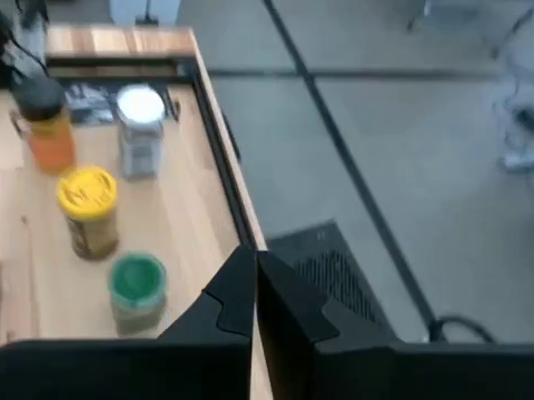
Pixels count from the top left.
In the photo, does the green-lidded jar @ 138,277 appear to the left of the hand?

yes

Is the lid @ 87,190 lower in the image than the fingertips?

no

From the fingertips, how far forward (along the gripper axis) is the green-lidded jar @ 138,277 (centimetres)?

approx. 14.3 centimetres

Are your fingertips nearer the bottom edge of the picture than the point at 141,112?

yes

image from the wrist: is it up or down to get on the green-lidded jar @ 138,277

down

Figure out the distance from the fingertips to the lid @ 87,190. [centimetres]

approx. 22.9 centimetres

